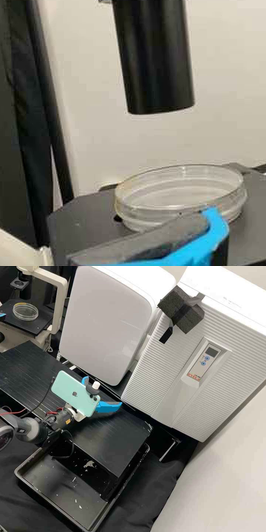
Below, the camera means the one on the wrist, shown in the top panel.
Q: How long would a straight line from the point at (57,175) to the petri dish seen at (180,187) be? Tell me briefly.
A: It comes to 0.775 meters.
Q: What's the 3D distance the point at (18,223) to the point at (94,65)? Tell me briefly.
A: I'd say 0.413 meters.
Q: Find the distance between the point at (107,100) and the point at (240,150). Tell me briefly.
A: Roughly 0.361 meters in a straight line.
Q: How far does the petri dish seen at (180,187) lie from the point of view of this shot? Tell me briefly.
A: It's about 0.302 meters away.
